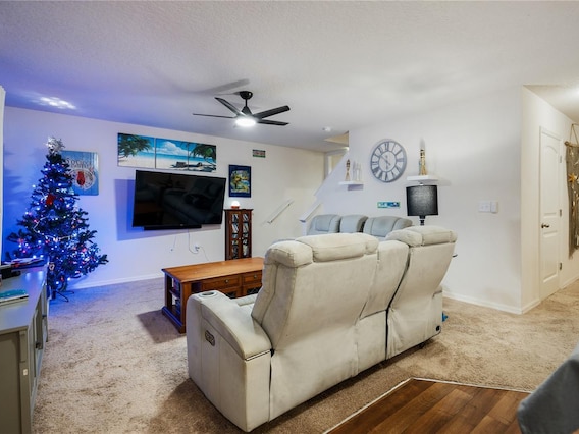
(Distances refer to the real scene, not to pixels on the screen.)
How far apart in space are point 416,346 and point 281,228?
175 inches

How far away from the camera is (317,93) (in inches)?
137

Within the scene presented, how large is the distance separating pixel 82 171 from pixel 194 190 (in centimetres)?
157

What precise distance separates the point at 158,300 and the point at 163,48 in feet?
9.33

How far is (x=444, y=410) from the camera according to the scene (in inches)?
67.4

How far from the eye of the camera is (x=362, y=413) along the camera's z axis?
1.70 m

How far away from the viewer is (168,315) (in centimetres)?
323

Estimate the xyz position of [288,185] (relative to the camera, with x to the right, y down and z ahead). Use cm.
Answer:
(0, -68, 669)

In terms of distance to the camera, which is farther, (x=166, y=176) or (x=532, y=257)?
(x=166, y=176)

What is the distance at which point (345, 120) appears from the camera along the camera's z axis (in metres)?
4.54

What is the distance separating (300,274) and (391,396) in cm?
109

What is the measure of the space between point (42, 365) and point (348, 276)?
2.37 meters

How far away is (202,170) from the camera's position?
5.58 meters

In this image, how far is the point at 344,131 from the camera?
5.24 meters

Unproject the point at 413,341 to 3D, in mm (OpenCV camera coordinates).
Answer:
(943, 948, 2272)

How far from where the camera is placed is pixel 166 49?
2.54m

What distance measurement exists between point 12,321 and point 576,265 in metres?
6.45

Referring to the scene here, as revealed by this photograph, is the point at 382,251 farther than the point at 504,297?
No

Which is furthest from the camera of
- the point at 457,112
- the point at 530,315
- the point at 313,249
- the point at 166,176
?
the point at 166,176

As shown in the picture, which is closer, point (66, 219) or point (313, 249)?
point (313, 249)

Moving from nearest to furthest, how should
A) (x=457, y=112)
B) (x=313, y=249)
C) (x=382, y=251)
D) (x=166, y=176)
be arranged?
(x=313, y=249)
(x=382, y=251)
(x=457, y=112)
(x=166, y=176)

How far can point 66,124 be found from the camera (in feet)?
14.6

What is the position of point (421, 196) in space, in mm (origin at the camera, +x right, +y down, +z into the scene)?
(1586, -251, 3581)
